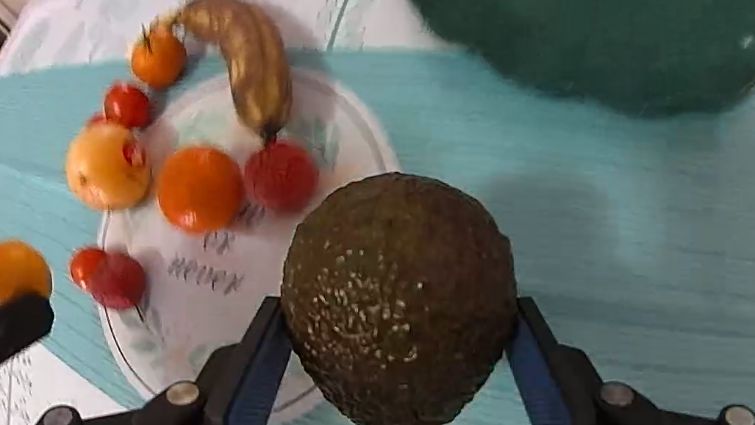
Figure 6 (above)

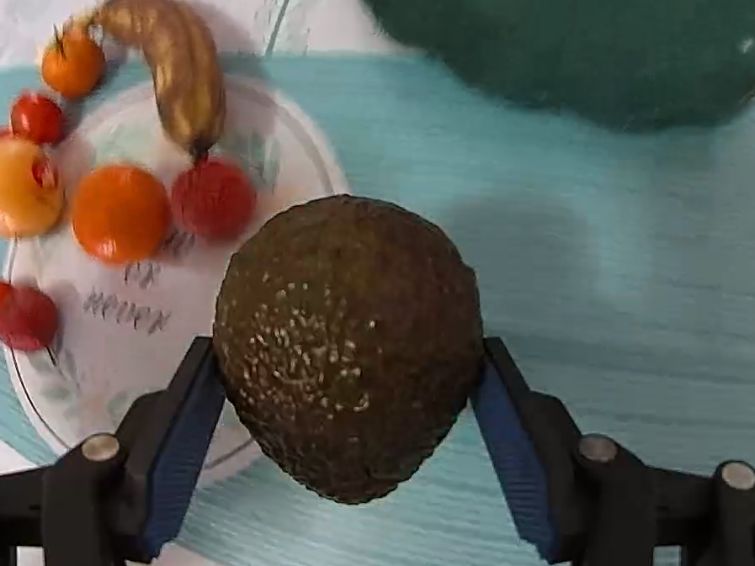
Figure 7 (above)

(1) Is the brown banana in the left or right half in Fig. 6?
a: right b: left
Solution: b
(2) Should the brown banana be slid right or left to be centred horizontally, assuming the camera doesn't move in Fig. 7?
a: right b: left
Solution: a
